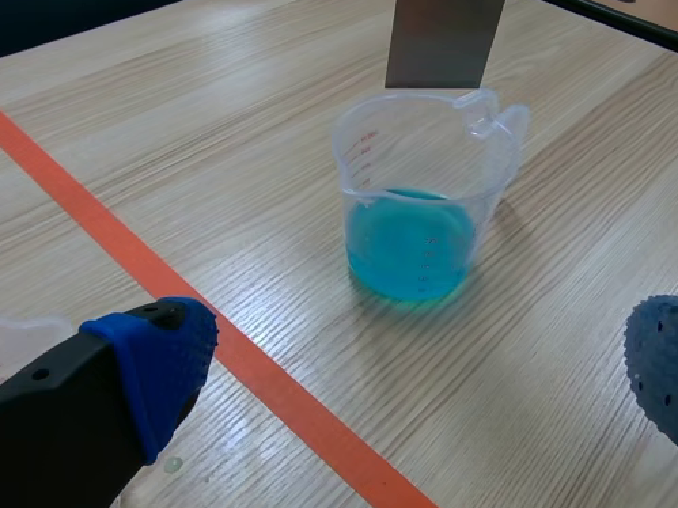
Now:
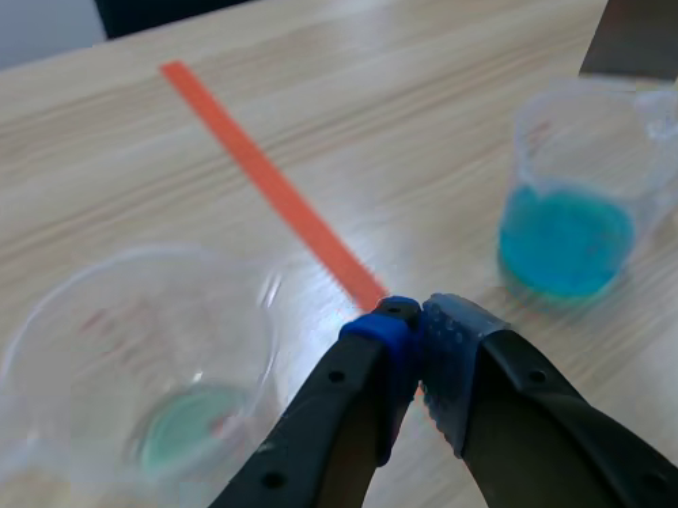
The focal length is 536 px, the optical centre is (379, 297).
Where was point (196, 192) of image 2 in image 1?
[15, 245]
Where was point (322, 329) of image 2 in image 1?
hidden
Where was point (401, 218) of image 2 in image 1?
[247, 245]
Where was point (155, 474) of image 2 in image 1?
out of view
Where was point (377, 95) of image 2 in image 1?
[216, 121]
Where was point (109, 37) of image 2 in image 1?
out of view
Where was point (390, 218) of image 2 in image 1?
[235, 246]
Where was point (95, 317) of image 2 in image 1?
out of view
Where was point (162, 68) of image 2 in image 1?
out of view
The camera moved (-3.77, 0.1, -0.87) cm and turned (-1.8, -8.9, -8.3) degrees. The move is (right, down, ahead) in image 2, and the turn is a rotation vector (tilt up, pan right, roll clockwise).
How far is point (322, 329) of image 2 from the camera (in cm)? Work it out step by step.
Same point in image 1: hidden, so can't triangulate
Depth by eye ≈ 29.3 cm
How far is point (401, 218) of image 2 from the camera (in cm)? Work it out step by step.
Same point in image 1: (247, 245)
Lens distortion: small
Corrected for the turn = (247, 245) rotated by (1.8, 8.9, 8.3) degrees = (342, 217)
Parallax in x = 342 - 401 = -59 px
Pixels from centre = 342 - 379 = -37 px
Depth = (focal length × move right - pixels from centre × move ahead) / parallax = (536 × (-3.77) - (-37) × (-0.87)) / (-59) = (-2020.72 - 32.19) / (-59) = -2052.91 / (-59) = 34.8 cm
